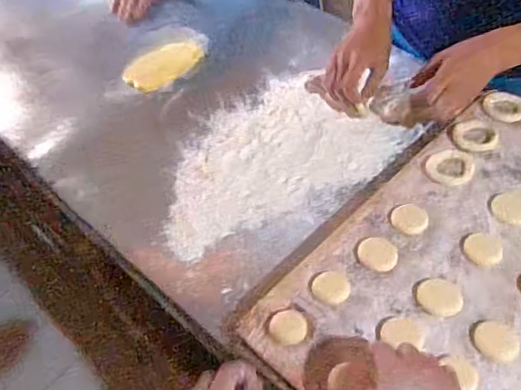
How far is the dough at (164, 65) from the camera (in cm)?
94.5
